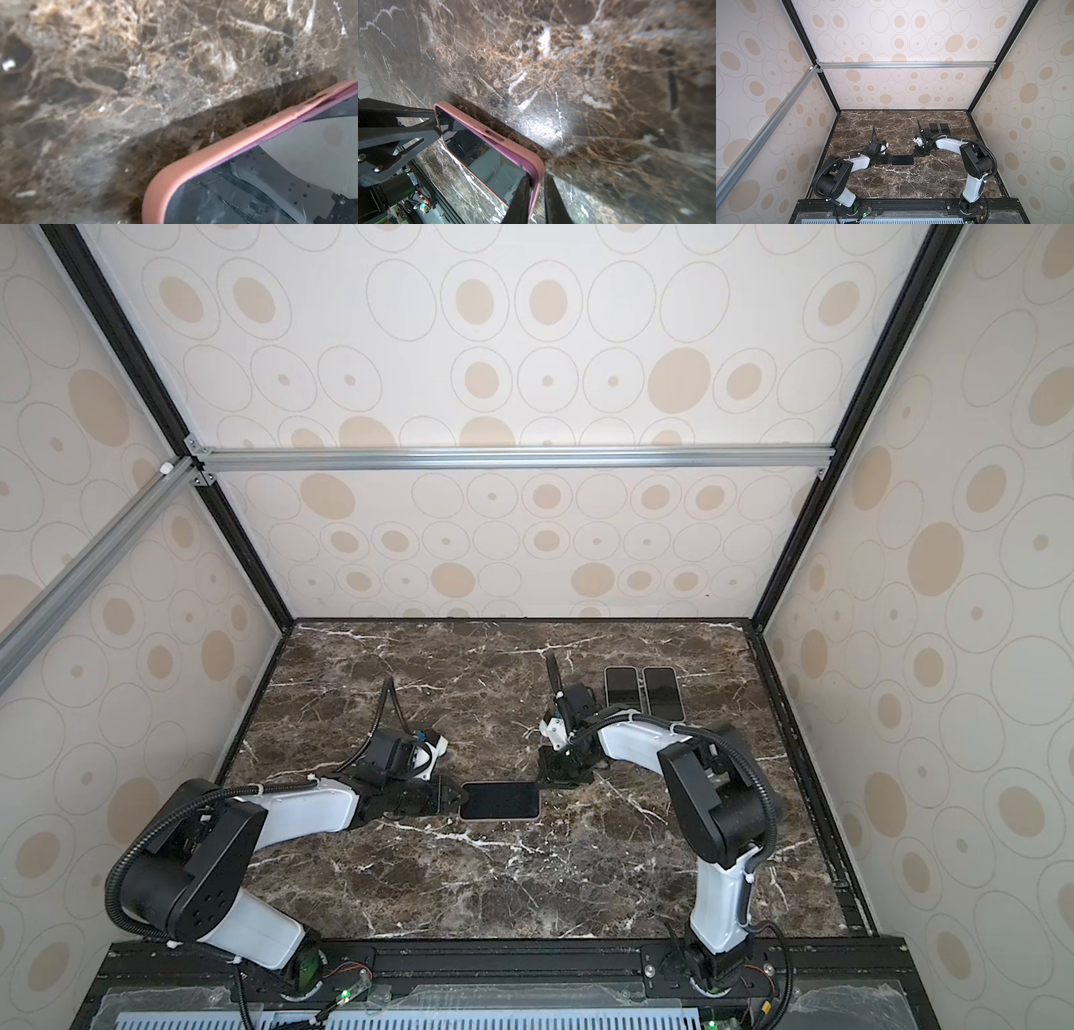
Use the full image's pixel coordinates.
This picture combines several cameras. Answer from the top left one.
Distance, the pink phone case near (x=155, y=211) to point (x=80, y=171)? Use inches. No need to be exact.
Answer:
1 inch
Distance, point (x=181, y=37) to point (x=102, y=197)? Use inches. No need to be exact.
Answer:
2 inches
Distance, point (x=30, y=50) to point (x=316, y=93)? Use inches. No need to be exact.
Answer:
5 inches
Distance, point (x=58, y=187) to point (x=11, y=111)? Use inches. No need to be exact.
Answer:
1 inch
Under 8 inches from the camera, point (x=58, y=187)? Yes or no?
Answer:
Yes
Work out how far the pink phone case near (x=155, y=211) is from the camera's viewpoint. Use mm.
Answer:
93 millimetres
